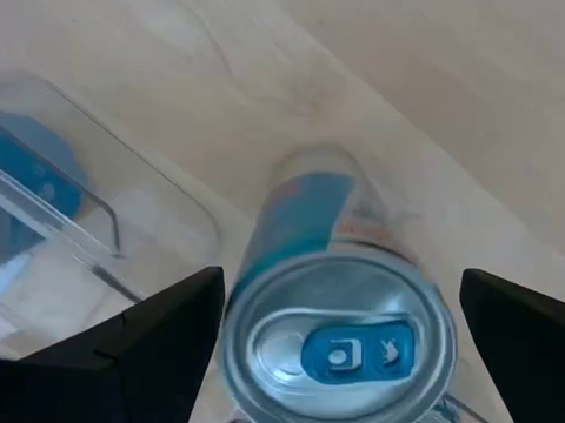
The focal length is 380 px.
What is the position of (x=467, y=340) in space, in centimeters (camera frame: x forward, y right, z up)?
(23.1, 11.7, -8.1)

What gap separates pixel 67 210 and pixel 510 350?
20.6 cm

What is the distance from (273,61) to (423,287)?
147mm

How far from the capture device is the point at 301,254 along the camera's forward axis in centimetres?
7.7

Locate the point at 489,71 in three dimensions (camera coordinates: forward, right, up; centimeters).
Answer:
(18.2, 10.3, 7.0)

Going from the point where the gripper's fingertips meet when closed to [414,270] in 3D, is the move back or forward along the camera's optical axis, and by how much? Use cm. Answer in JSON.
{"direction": "back", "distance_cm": 3.1}

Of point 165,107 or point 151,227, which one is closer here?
point 165,107

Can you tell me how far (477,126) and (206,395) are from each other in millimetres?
234

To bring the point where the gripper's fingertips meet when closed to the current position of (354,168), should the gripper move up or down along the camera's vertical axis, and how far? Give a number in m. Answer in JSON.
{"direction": "up", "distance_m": 0.042}

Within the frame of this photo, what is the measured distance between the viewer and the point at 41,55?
0.637 ft

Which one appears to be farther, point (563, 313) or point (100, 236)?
point (100, 236)

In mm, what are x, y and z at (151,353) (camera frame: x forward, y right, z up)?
(68, -23, -25)

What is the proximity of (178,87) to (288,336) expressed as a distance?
0.505 ft

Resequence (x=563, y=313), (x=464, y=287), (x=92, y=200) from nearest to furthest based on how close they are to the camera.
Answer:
1. (x=563, y=313)
2. (x=464, y=287)
3. (x=92, y=200)

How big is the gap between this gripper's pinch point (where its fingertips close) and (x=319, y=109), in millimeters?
111

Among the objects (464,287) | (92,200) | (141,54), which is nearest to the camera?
(464,287)

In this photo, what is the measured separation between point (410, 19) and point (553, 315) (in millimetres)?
155

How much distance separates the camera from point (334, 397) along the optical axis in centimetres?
8.5

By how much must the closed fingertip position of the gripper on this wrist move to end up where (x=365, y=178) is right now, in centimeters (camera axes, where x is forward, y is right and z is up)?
(9.5, 2.7, 3.7)

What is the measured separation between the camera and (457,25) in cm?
17.7

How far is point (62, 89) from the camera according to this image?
0.652 feet

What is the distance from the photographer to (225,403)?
0.26 meters

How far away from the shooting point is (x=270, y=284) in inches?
3.08

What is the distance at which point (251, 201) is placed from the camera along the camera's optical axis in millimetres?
211

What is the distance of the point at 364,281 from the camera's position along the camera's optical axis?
7.6 cm

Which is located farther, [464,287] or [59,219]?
[59,219]

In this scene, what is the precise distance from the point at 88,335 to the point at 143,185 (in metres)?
0.15
